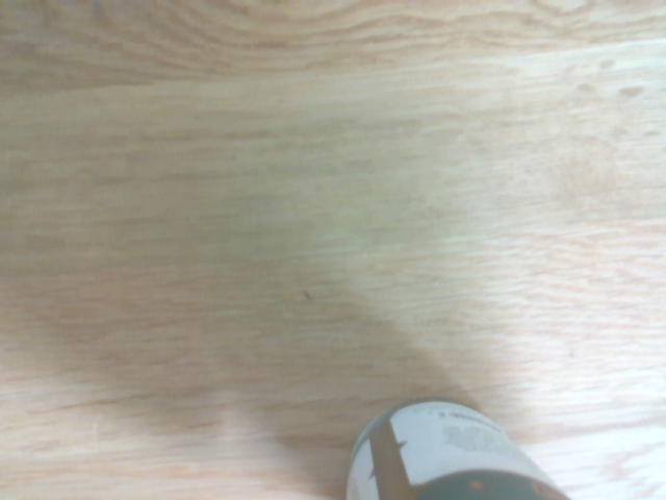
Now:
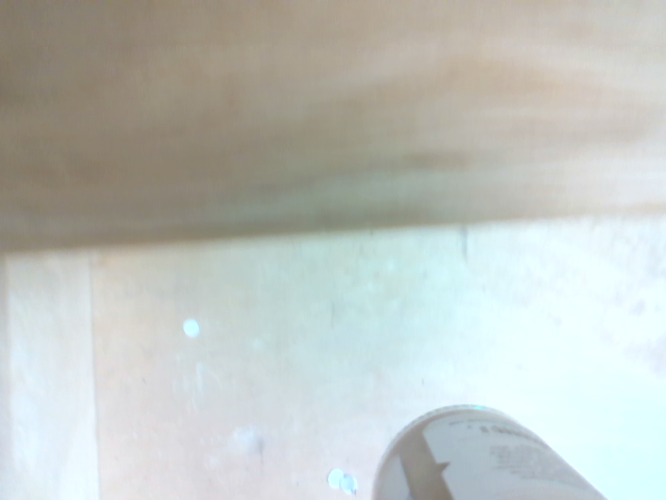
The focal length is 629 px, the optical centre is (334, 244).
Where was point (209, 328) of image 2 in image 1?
out of view
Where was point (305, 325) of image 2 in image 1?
out of view
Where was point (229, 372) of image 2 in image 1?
out of view
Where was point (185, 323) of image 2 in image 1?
out of view
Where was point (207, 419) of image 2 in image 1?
out of view
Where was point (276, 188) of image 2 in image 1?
out of view
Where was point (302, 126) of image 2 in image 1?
out of view
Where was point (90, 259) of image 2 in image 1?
out of view
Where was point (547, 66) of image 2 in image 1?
out of view
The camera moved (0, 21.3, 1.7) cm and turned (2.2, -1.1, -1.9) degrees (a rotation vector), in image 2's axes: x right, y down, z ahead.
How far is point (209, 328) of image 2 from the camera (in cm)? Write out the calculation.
Match in image 1: out of view, so can't triangulate
Depth ~ 34.4 cm
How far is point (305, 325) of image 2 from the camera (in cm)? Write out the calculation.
Match in image 1: out of view, so can't triangulate
Depth ~ 34.2 cm
